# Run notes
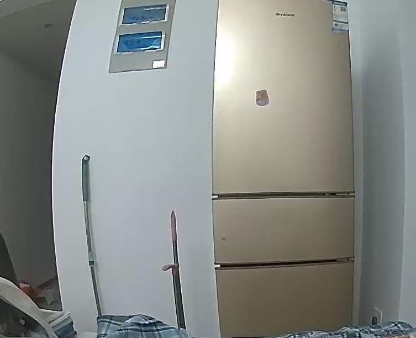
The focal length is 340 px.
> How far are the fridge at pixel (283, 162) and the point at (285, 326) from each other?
The distance is about 61 centimetres.
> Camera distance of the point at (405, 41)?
About 129 centimetres from the camera.
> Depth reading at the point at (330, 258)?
Depth: 116 centimetres.
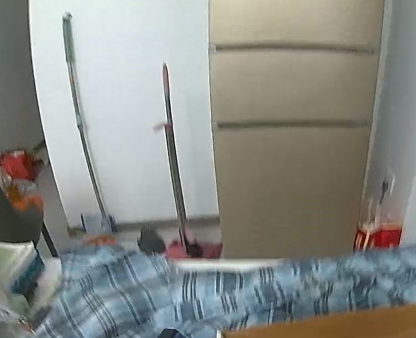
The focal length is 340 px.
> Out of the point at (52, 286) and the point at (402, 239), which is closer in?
The point at (52, 286).
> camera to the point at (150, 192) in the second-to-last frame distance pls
It's 173 centimetres away.
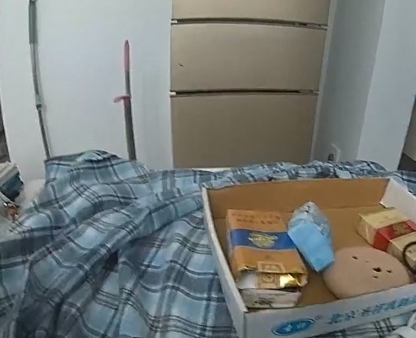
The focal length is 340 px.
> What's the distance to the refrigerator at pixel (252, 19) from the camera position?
About 106 centimetres.
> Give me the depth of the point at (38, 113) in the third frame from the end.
Depth: 346 centimetres.
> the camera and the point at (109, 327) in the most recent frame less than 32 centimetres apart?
Yep
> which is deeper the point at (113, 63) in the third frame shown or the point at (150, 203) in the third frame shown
The point at (113, 63) in the third frame shown, it's more distant.
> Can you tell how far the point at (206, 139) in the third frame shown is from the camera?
Around 122 centimetres.
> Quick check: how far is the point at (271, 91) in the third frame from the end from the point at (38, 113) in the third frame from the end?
They're about 313 centimetres apart.
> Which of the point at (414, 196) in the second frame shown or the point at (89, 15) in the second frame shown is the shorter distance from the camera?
The point at (414, 196) in the second frame shown is the nearer one.
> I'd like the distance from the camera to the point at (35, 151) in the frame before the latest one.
It's about 316 centimetres away.
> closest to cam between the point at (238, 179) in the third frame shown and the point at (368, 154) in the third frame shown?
The closer one is the point at (238, 179) in the third frame shown.
